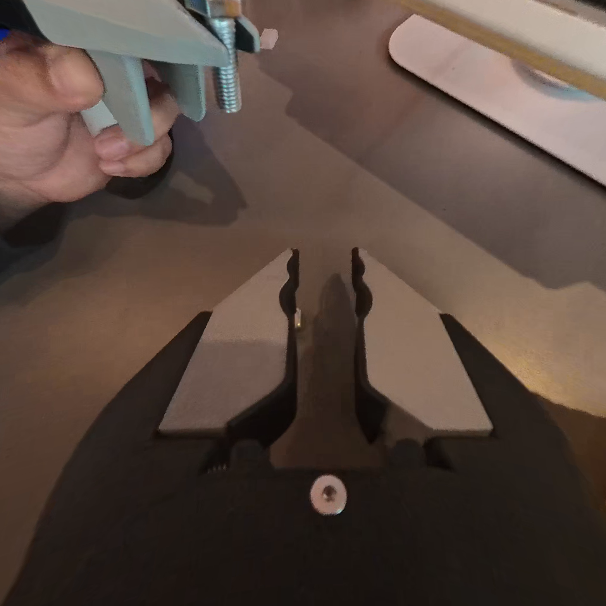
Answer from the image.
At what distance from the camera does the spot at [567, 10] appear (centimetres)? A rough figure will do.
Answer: Somewhere near 9 centimetres.
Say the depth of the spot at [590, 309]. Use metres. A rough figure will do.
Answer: Depth: 0.15 metres.
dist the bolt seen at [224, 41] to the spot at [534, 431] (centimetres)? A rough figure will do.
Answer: approx 14 centimetres
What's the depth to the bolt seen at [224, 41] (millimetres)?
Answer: Maybe 99 millimetres.
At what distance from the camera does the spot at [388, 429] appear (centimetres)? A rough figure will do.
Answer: 7 centimetres from the camera.
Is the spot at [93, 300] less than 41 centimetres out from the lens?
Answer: Yes
